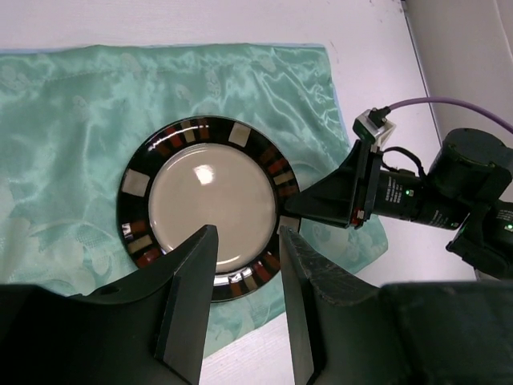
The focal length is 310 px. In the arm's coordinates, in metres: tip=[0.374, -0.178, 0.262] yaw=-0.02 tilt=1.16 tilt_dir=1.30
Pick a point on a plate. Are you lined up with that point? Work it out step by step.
Plate: at (207, 170)
Going straight down, the gripper lands at: (149, 248)
Offset right in the image ≈ 0.065 m
Offset up in the image ≈ 0.100 m
Image right, in the arm's axes = (cos(yaw), sin(yaw)) = (cos(-0.02), sin(-0.02)) = (1.000, -0.020)
Image up, in the arm's axes = (-sin(yaw), cos(yaw)) = (0.020, 1.000)
Move = offset right × image right + offset up × image up = 0.065 × (1.000, -0.020) + 0.100 × (0.020, 1.000) = (0.067, 0.099) m
Target = tip + move = (0.374, -0.178) + (0.067, 0.099) = (0.441, -0.079) m
Length of the move = √(0.067² + 0.099²) = 0.120 m
Lined up (within 0.02 m)? 0.120 ≥ 0.02, so no
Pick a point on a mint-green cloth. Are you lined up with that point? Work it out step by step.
Mint-green cloth: at (78, 108)
Going straight down, the gripper lands at: (149, 248)
Offset right in the image ≈ -0.084 m
Offset up in the image ≈ 0.148 m
Image right, in the arm's axes = (cos(yaw), sin(yaw)) = (cos(-0.02), sin(-0.02)) = (1.000, -0.020)
Image up, in the arm's axes = (-sin(yaw), cos(yaw)) = (0.020, 1.000)
Move = offset right × image right + offset up × image up = -0.084 × (1.000, -0.020) + 0.148 × (0.020, 1.000) = (-0.081, 0.150) m
Target = tip + move = (0.374, -0.178) + (-0.081, 0.150) = (0.293, -0.028) m
Length of the move = √((-0.081)² + 0.150²) = 0.170 m
Lined up (within 0.02 m)? 0.170 ≥ 0.02, so no
